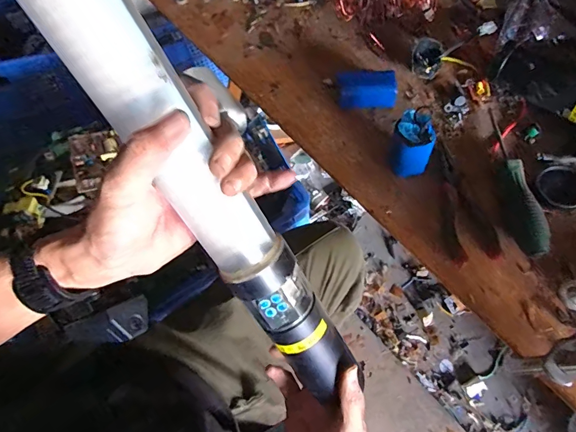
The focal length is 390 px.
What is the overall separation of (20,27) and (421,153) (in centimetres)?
168.4

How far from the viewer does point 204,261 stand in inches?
29.90

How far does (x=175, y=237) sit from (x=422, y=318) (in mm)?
937

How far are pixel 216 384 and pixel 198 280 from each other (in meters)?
0.289

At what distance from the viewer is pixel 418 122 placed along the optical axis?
39.0 cm

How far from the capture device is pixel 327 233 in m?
0.644

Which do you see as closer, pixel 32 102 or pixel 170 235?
pixel 170 235

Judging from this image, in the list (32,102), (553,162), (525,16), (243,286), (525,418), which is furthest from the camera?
(32,102)

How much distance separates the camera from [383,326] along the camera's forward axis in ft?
3.500

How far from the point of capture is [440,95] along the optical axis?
19.18 inches

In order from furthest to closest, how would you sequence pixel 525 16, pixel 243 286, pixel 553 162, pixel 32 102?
pixel 32 102, pixel 525 16, pixel 553 162, pixel 243 286

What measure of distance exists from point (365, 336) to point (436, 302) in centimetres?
23.0

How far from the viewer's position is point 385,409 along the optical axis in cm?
97.7

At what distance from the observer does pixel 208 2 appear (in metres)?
0.600

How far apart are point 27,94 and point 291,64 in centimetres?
98.7

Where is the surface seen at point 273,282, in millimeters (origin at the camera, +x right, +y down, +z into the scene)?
(-10, 48, 285)

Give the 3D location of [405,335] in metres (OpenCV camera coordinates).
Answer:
(0.325, 0.332, 1.057)

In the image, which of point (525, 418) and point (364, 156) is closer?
point (364, 156)

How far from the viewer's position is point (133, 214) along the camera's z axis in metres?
0.245

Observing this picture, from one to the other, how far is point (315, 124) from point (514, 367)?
91.1 cm

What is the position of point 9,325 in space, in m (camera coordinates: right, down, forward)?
(-0.223, 0.088, 0.338)

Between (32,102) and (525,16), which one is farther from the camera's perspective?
(32,102)

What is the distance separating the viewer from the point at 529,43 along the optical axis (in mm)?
483
